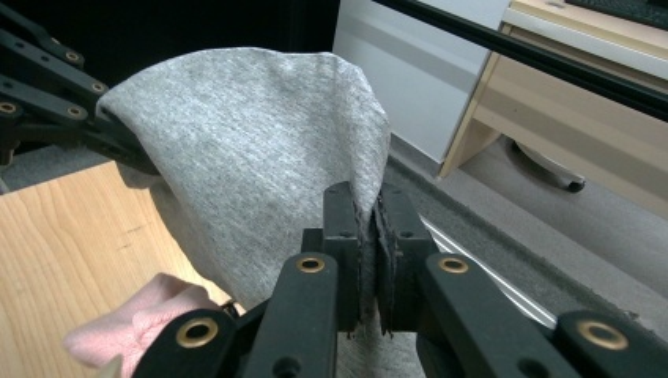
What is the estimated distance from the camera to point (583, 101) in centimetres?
104.4

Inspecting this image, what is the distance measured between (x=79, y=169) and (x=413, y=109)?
1.368 metres

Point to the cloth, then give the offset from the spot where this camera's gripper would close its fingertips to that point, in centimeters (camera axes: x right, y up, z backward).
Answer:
(260, 148), offset (-3.8, 2.3, -2.5)

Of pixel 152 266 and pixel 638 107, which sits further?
pixel 638 107

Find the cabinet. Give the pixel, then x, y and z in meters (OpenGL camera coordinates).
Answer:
[567,101], at (0.741, 0.276, -1.074)

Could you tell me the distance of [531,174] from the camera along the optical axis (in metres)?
1.629

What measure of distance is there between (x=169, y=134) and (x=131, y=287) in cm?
30.3

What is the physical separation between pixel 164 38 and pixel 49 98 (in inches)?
49.87

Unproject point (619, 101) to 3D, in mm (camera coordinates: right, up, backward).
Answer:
(604, 184, -716)

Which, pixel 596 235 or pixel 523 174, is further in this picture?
pixel 523 174

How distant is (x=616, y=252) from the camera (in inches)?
51.97

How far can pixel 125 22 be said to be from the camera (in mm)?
1097

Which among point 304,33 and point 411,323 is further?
point 304,33

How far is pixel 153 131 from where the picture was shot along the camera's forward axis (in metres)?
0.149

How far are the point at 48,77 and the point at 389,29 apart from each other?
141.9cm

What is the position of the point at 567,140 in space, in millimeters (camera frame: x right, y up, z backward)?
(771, 157, -1117)

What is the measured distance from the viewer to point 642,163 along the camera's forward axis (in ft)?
3.283

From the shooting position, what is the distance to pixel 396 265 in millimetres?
77

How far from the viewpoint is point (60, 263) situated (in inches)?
15.02
